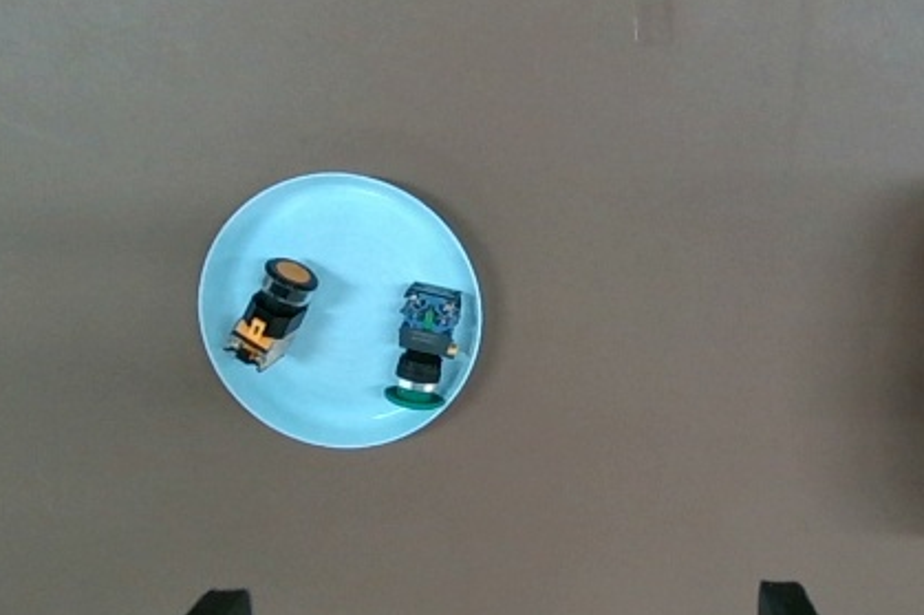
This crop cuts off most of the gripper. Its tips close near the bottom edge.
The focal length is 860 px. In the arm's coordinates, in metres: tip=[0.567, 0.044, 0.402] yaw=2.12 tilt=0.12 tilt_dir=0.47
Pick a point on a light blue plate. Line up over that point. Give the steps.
Light blue plate: at (364, 234)
Going straight down, the gripper lands at: (554, 243)
Error right in the picture ~ -0.124 m
Error up in the picture ~ 0.009 m
Picture right, in the arm's axes = (cos(yaw), sin(yaw)) = (cos(2.12), sin(2.12)) = (-0.522, 0.853)
Picture up, in the arm's axes = (-sin(yaw), cos(yaw)) = (-0.853, -0.522)
Move = error right * picture right + error up * picture up = -0.124 * (-0.522, 0.853) + 0.009 * (-0.853, -0.522) = (0.057, -0.110) m
Target = tip + move = (0.567, 0.044) + (0.057, -0.110) = (0.624, -0.066) m
Length of the move = sqrt(0.057**2 + (-0.110)**2) = 0.124 m
Already lined up (within 0.02 m)? 0.124 >= 0.02, so no
